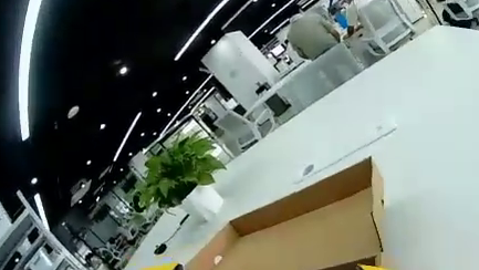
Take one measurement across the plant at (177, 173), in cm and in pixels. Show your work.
True size ~ 18.2 cm
Edge pixels: (162, 151), (190, 193)
Apparent size = sqrt((190 - 162)**2 + (193 - 151)**2) = 50 px
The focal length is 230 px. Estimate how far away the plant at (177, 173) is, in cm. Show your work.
Depth = focal length * true size / apparent size = 230 * 18.2 / 50 = 83.7 cm
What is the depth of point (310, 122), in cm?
91.0
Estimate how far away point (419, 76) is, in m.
0.506
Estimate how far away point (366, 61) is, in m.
2.281
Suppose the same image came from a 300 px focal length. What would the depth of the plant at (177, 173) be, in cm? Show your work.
Depth = focal length * true size / apparent size = 300 * 18.2 / 50 = 109.2 cm
